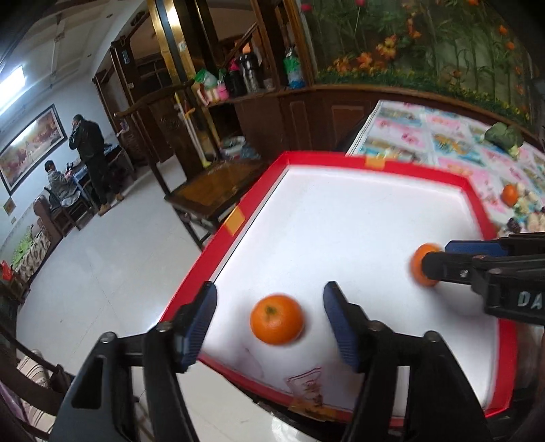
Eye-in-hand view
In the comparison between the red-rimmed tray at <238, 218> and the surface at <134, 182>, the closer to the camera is the red-rimmed tray at <238, 218>.
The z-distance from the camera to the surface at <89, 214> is 252 centimeters.
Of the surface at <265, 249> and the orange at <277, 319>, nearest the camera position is the orange at <277, 319>.
